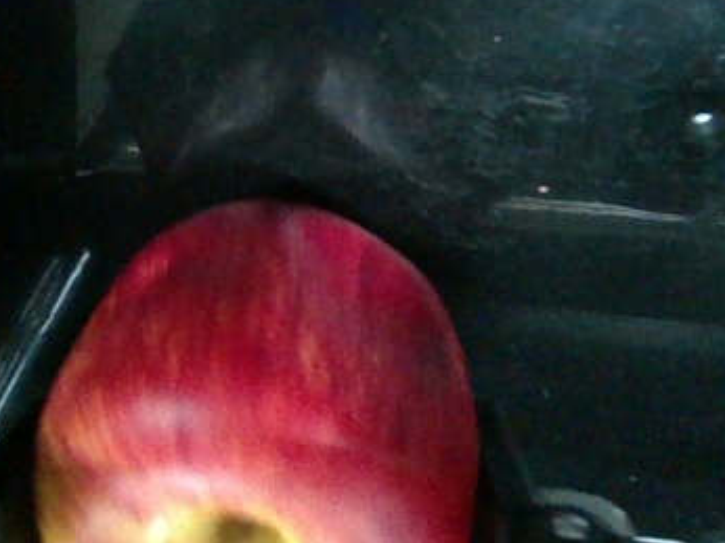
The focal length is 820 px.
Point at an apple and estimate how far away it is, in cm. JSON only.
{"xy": [256, 437], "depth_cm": 10.8}
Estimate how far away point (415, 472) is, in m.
0.111
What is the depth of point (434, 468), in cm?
11.3
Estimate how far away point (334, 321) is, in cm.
12.0
